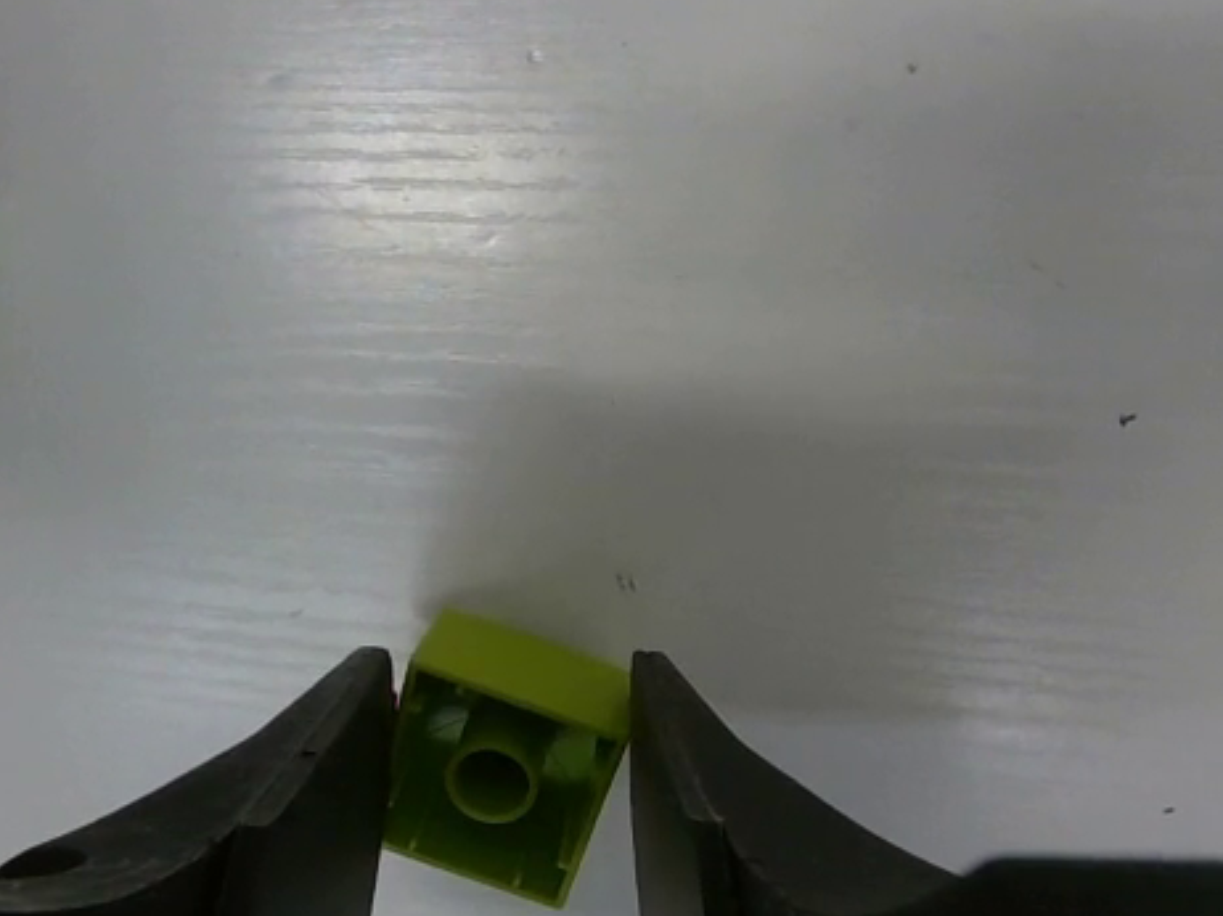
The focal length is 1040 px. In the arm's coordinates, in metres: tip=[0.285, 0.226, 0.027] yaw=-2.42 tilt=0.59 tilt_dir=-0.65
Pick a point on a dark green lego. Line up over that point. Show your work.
Dark green lego: at (512, 721)
Where the gripper would land: (509, 676)
Error right in the image ≈ 0.000 m
Error up in the image ≈ -0.008 m
Image right, in the arm's axes = (cos(yaw), sin(yaw)) = (cos(-2.42), sin(-2.42)) = (-0.751, -0.661)
Image up, in the arm's axes = (-sin(yaw), cos(yaw)) = (0.661, -0.751)
Move = error right × image right + error up × image up = 0.000 × (-0.751, -0.661) + (-0.008) × (0.661, -0.751) = (-0.005, 0.006) m
New position = tip + move = (0.285, 0.226) + (-0.005, 0.006) = (0.280, 0.232) m
Distance to move = √((-0.005)² + 0.006²) = 0.008 m
Lined up before moving (within 0.02 m)? 0.008 < 0.02, so yes
